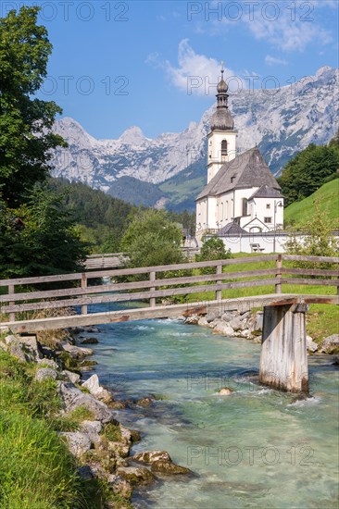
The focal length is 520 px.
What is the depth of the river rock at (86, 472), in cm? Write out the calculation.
Edges: (82, 465), (89, 480)
Actual size ≈ 22.3 cm
Size in pixels = √((89 − 82)² + (480 − 465)²) = 17 px
Depth = focal length × actual size / size in pixels = 520 × 22.3 / 17 = 682.1 cm
